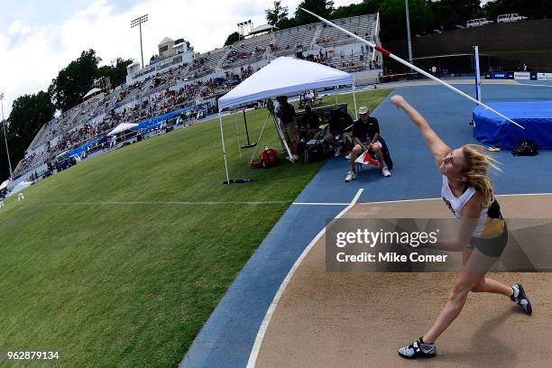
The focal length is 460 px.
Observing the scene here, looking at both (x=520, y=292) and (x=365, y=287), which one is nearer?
(x=520, y=292)

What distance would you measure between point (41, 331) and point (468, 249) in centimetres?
701

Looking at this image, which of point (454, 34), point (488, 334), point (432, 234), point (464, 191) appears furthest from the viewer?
point (454, 34)

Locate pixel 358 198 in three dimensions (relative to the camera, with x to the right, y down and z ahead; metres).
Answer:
(1.88, 0.34, 10.45)

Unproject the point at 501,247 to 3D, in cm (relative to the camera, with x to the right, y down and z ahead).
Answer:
(213, 60, 435)

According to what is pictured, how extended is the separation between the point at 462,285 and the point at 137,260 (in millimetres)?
6958

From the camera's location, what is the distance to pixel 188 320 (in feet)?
21.1

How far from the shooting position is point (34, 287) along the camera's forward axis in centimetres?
1023

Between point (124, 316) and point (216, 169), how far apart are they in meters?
9.84

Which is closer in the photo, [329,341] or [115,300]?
[329,341]

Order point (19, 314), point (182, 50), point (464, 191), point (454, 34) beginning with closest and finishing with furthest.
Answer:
point (464, 191) → point (19, 314) → point (454, 34) → point (182, 50)

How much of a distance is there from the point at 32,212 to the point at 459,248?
19.2 meters

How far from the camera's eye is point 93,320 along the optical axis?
7395mm

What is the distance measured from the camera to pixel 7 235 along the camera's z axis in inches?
659

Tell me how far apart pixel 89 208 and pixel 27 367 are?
9.64 metres

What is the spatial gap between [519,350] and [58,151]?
66454 millimetres

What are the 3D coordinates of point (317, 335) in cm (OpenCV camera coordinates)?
(50, 180, 544)

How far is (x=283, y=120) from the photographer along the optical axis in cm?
1490

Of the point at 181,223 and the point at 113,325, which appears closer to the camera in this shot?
the point at 113,325

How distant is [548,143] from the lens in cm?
1227

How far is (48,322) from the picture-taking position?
26.4 feet

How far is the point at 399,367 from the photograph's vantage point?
15.1 ft

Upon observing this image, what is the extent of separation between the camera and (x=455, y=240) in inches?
165
